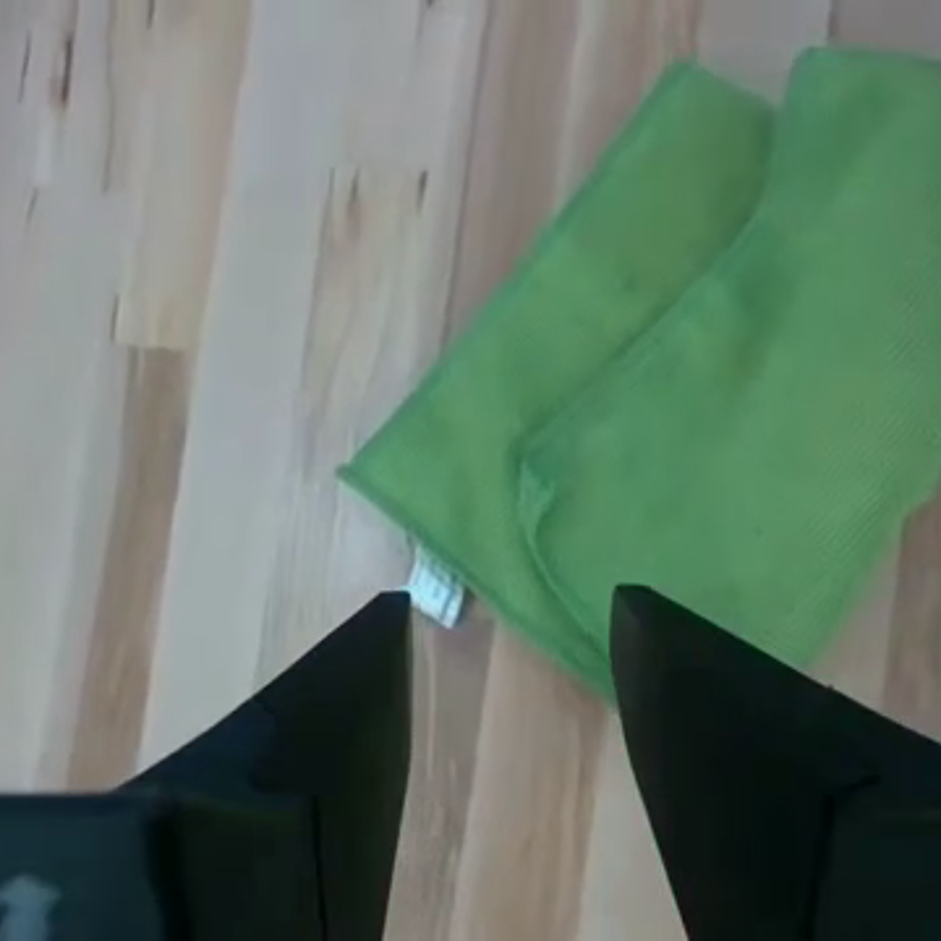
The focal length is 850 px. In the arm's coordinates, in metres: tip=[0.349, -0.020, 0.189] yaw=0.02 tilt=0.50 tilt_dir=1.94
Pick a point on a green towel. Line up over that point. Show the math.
Green towel: pixel (767, 330)
Going straight down, the gripper lands at: (561, 595)
Gap right in the image ≈ 0.073 m
Gap up in the image ≈ 0.091 m
Image right, in the arm's axes = (cos(yaw), sin(yaw)) = (cos(0.02), sin(0.02)) = (1.000, 0.020)
Image up, in the arm's axes = (-sin(yaw), cos(yaw)) = (-0.020, 1.000)
Move = gap right · image right + gap up · image up = 0.073 · (1.000, 0.020) + 0.091 · (-0.020, 1.000) = (0.071, 0.092) m
Target = tip + move = (0.349, -0.020) + (0.071, 0.092) = (0.420, 0.072) m
Distance to move = √(0.071² + 0.092²) = 0.116 m
Lined up before the move (within 0.02 m)? 0.116 ≥ 0.02, so no
